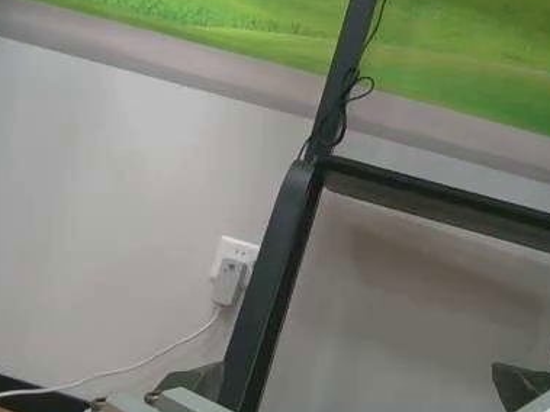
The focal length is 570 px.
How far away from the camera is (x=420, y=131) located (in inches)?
41.67

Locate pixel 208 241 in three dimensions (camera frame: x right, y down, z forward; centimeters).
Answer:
(-12.5, 6.9, 109.6)

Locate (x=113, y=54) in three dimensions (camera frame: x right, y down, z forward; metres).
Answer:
(-0.308, -0.291, 1.153)

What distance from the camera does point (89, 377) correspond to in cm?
110.5

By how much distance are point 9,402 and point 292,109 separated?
2.561ft

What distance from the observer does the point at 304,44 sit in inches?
43.42

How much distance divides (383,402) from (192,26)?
803mm

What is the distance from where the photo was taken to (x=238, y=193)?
1.096 metres

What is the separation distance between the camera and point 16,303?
3.737 feet

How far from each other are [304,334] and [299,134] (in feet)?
1.241

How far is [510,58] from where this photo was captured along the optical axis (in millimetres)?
1047

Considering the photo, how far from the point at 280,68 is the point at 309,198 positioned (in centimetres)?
32.8

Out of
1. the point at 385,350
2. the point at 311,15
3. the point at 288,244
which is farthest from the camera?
the point at 311,15

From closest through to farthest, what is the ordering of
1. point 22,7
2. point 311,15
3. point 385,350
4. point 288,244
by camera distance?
1. point 288,244
2. point 385,350
3. point 311,15
4. point 22,7

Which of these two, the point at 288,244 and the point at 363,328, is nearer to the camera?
the point at 288,244

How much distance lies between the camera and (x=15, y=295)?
3.743ft

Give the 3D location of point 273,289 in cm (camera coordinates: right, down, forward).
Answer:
(-0.1, 11.8, 79.8)

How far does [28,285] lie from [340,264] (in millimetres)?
605

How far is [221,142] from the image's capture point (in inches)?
43.65

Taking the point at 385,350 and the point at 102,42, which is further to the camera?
the point at 102,42

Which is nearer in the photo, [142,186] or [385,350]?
[385,350]

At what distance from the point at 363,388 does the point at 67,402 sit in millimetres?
566

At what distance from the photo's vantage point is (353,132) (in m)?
1.076
